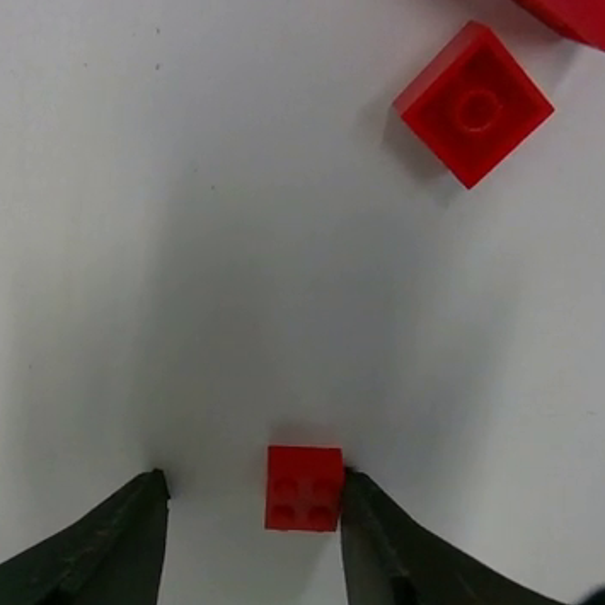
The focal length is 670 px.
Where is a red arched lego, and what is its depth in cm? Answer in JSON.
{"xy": [472, 104], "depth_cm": 9.8}
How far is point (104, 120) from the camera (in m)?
0.105
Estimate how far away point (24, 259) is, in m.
0.119
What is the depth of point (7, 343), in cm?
12.8
